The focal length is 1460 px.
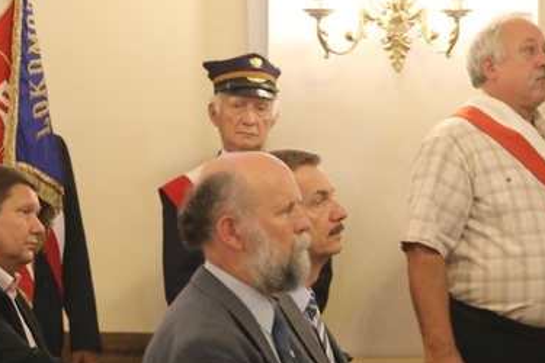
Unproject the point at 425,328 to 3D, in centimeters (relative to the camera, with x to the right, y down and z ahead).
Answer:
(46, 45, 446)

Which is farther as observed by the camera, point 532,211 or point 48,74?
point 48,74

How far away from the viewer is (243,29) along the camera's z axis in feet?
18.1

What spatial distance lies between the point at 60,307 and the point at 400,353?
123cm

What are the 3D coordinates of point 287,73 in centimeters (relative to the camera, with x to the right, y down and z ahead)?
(5, -38, 517)

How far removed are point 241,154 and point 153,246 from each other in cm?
255

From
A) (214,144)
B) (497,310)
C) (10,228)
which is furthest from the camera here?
(214,144)

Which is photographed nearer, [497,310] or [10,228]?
[10,228]

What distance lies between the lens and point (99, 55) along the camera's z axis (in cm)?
556

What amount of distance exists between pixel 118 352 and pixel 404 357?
1.12 meters

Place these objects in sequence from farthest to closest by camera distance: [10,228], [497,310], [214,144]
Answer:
[214,144] → [497,310] → [10,228]

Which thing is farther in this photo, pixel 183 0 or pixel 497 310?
pixel 183 0

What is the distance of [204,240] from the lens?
9.88ft

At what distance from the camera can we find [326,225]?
3854 millimetres

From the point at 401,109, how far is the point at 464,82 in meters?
0.24

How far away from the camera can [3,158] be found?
15.3 feet

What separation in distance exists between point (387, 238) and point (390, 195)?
16 cm

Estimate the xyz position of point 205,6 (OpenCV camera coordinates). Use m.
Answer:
(-0.25, -0.66, 5.54)

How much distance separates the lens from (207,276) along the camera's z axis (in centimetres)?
298

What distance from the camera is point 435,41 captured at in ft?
16.9

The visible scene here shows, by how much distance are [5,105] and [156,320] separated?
4.05 feet

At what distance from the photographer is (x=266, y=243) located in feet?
9.77

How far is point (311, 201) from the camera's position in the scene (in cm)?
385
